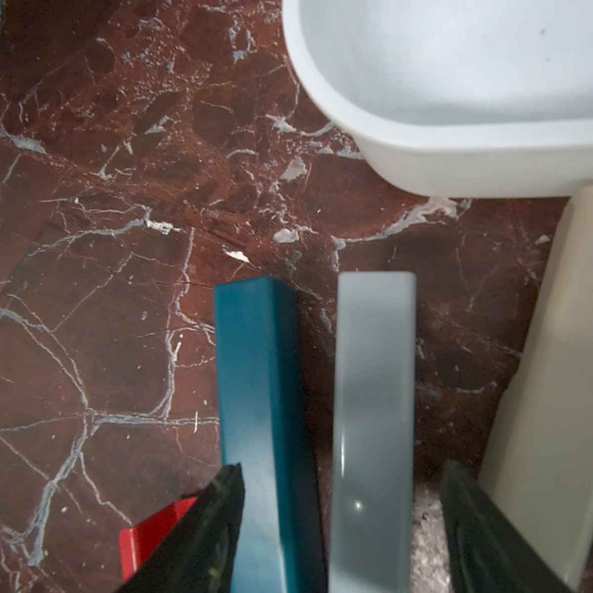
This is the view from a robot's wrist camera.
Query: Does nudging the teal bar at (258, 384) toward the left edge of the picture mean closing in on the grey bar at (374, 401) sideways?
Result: No.
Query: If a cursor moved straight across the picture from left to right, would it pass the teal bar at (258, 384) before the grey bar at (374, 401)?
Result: Yes.
